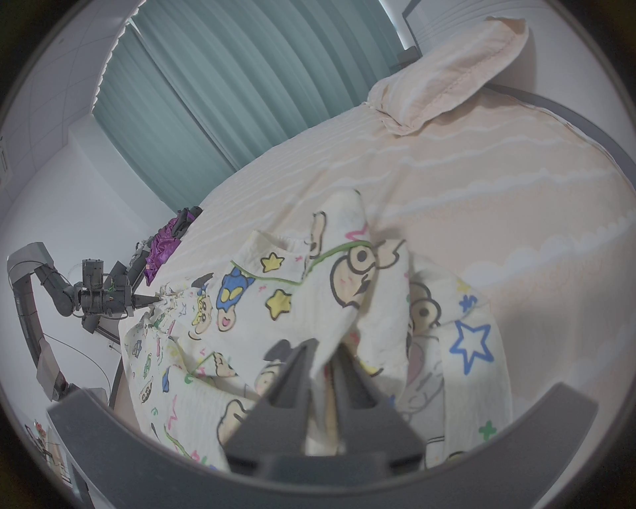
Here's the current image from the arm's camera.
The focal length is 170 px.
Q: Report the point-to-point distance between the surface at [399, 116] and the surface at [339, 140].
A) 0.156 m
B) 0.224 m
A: A
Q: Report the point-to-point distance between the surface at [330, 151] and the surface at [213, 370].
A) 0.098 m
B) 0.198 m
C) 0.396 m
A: C
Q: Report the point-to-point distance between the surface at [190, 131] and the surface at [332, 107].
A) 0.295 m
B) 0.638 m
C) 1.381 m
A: C
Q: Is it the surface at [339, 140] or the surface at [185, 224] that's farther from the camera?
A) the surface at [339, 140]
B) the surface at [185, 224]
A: B
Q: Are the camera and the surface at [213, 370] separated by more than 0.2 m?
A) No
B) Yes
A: A
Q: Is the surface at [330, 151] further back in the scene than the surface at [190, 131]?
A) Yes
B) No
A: B
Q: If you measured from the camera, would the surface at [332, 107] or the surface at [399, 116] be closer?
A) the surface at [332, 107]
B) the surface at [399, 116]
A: B
